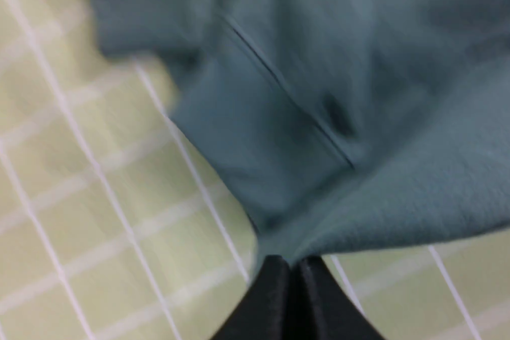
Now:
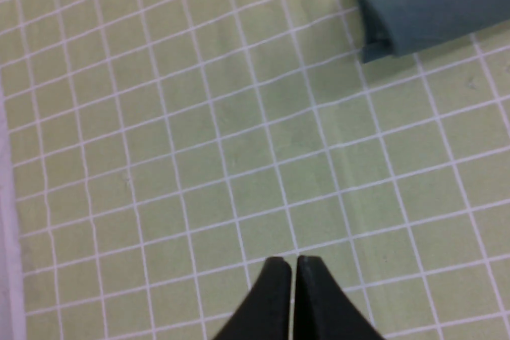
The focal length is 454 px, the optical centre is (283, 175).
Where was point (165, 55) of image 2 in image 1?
out of view
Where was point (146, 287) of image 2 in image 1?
out of view
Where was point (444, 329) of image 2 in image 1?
out of view
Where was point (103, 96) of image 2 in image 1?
out of view
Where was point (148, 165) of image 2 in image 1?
out of view
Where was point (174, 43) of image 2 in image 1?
out of view
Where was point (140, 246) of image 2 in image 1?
out of view
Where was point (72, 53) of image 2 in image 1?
out of view
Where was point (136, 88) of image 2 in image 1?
out of view
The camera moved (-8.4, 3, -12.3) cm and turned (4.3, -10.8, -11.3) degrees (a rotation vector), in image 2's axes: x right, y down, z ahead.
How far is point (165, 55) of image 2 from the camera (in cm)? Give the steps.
Same point in image 1: out of view, so can't triangulate
Estimated depth ~ 45.5 cm
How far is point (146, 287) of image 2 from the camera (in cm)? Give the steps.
Same point in image 1: out of view, so can't triangulate
Estimated depth ~ 41.6 cm
